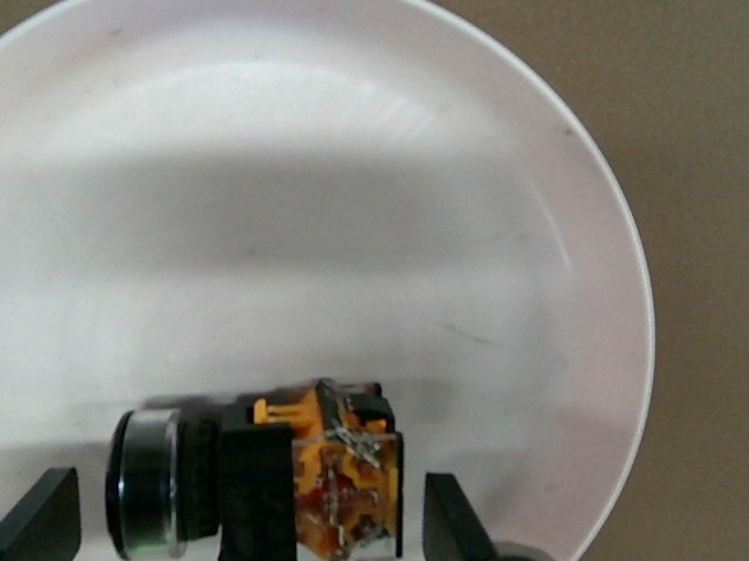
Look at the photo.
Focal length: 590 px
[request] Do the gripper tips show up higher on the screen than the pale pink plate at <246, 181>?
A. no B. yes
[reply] A. no
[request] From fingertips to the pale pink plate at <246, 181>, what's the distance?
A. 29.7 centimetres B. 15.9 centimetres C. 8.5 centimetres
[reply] C. 8.5 centimetres
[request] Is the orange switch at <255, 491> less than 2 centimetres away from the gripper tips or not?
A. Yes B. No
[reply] B. No
